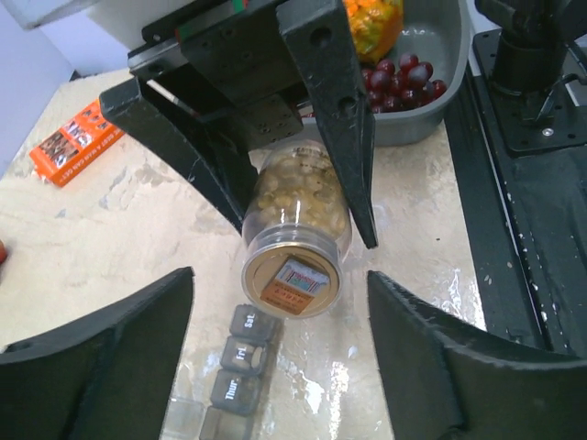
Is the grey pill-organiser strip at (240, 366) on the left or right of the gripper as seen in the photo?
left
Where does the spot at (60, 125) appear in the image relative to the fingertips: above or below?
above
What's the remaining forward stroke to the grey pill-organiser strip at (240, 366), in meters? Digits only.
0.030
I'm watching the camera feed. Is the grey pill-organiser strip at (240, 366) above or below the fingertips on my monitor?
below
